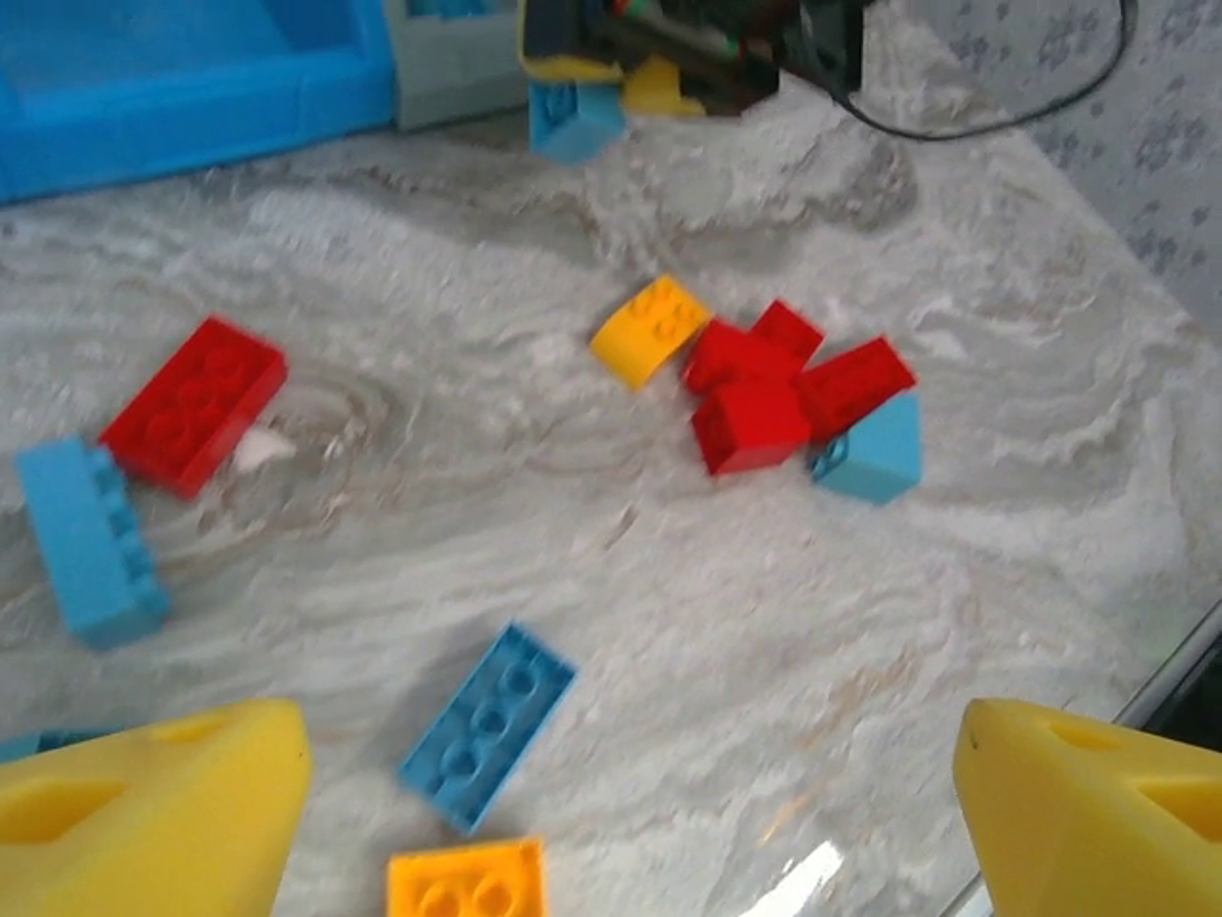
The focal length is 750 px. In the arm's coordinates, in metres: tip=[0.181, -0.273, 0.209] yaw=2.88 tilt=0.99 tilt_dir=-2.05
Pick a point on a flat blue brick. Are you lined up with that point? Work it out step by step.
Flat blue brick: at (487, 726)
Where the gripper would land, going straight down: (462, 820)
Gap right in the image ≈ 0.006 m
Gap up in the image ≈ 0.029 m
Image right, in the arm's axes = (cos(yaw), sin(yaw)) = (cos(2.88), sin(2.88)) = (-0.966, 0.259)
Image up, in the arm's axes = (-sin(yaw), cos(yaw)) = (-0.259, -0.966)
Move = gap right × image right + gap up × image up = 0.006 × (-0.966, 0.259) + 0.029 × (-0.259, -0.966) = (-0.013, -0.026) m
Goal = tip + move = (0.181, -0.273) + (-0.013, -0.026) = (0.168, -0.299) m
Distance to move = √((-0.013)² + (-0.026)²) = 0.029 m
Lined up (within 0.02 m)? 0.029 ≥ 0.02, so no
